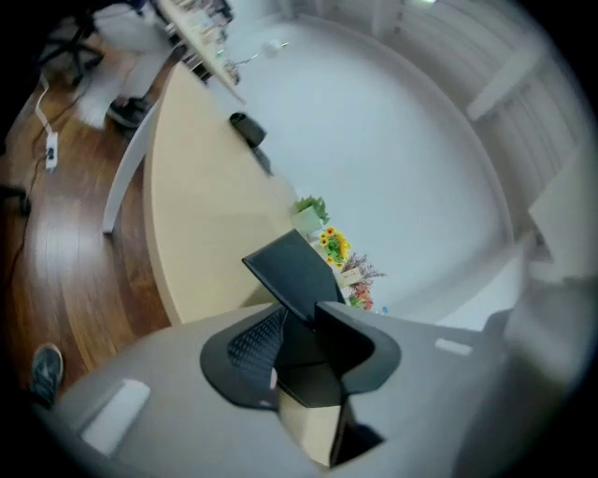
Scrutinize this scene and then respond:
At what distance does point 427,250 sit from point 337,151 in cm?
101.7

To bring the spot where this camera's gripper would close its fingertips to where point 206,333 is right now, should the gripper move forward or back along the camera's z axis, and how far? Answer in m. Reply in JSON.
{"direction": "back", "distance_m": 0.051}

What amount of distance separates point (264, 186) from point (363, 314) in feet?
1.332

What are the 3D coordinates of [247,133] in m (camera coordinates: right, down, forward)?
(-0.152, -0.305, 0.344)

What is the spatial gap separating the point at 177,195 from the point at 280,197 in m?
0.435

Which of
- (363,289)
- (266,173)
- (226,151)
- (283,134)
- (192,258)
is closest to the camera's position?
(192,258)

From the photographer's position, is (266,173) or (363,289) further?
(363,289)

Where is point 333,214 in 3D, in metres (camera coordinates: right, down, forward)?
(0.246, -0.172, 1.001)

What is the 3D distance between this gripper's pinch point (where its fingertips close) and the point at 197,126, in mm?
314

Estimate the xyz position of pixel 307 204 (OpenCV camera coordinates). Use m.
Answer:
(0.048, -0.183, 0.768)

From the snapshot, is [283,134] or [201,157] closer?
[201,157]

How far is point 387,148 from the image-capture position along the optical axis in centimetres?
87.9

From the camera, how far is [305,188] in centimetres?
103.9

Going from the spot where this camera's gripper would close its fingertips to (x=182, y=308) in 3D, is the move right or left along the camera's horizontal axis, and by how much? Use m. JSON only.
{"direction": "left", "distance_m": 0.100}

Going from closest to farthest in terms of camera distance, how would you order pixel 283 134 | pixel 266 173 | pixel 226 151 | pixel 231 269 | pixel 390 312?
pixel 231 269
pixel 226 151
pixel 266 173
pixel 390 312
pixel 283 134

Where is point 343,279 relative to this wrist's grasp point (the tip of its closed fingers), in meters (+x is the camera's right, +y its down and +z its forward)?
(0.185, 0.130, 0.478)

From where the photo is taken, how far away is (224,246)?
0.533 ft

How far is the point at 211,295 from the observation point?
4.60 inches

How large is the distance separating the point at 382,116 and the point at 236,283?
1518 millimetres

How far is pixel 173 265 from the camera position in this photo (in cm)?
9.3

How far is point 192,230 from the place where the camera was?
0.125m

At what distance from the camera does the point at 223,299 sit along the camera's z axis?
0.421 ft

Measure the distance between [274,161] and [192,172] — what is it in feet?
3.594

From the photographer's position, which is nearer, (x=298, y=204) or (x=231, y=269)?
(x=231, y=269)

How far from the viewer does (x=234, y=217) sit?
0.206m

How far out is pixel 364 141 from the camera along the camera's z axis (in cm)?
91.7

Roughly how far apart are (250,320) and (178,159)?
0.196 m
